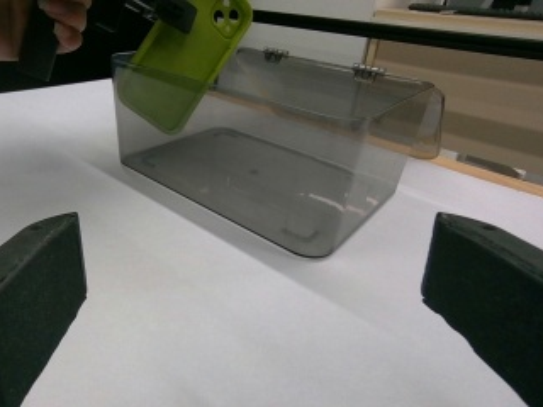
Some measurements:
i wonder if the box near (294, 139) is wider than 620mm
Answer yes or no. no
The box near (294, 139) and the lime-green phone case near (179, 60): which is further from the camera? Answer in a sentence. The lime-green phone case sits farther back.
